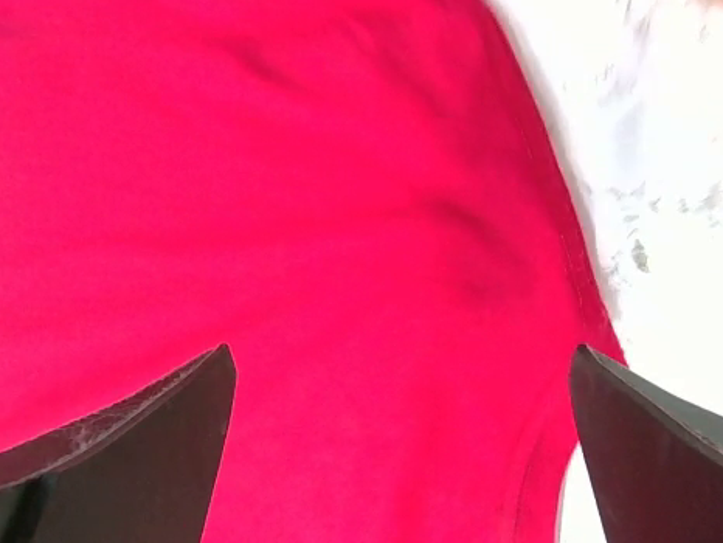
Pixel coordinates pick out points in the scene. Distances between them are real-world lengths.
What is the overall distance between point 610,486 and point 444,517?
0.509 ft

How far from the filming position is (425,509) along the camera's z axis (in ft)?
0.856

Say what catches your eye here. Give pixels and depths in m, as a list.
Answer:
- cloth [303, 250]: 0.257 m

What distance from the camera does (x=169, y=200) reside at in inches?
10.67

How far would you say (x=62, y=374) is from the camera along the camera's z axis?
0.307 meters

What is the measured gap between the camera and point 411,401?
0.834 feet

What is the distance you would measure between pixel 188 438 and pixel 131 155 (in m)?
0.185

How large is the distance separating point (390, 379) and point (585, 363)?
12.8 cm

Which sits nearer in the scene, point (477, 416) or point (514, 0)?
point (514, 0)

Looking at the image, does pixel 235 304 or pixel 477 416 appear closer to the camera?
pixel 477 416

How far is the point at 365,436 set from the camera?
0.263 m

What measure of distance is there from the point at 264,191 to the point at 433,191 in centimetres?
7.2

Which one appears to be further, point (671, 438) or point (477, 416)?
point (477, 416)

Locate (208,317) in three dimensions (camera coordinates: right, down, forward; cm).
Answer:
(-6.8, 2.1, 27.6)

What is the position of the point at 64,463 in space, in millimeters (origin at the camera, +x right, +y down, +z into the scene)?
(-40, 26, 85)

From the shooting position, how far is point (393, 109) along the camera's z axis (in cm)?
23.5

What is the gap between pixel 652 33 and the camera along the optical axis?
0.203 meters

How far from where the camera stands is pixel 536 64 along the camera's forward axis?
0.217 m
